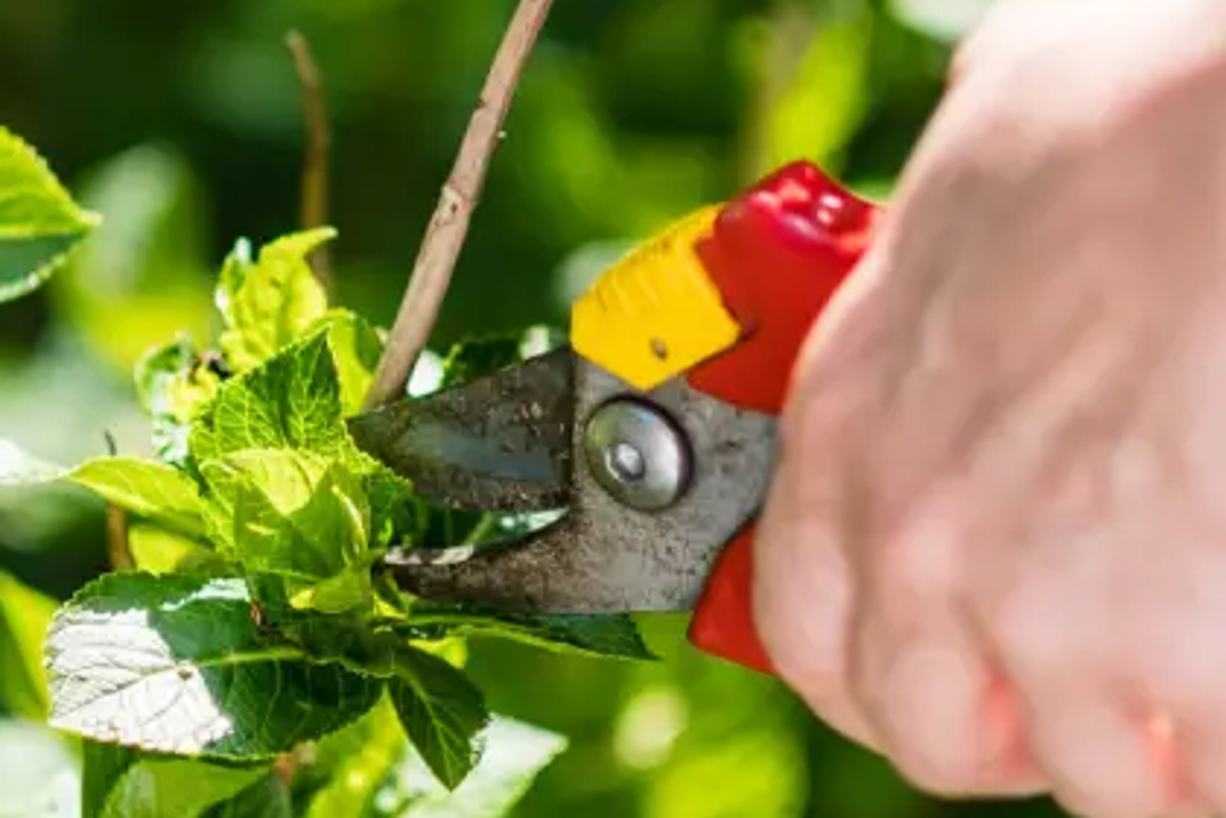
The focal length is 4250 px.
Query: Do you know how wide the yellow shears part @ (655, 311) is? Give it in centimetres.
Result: 1.8 cm
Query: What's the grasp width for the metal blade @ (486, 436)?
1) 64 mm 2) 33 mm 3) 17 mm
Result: 3
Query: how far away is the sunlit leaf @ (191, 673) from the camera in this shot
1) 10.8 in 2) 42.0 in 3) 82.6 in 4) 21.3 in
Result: 4
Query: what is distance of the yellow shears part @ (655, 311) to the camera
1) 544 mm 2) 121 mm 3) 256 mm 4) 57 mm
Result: 1
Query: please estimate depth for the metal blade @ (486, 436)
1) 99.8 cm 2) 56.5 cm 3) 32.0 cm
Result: 2
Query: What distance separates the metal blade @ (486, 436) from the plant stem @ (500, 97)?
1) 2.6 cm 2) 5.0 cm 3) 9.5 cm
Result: 2
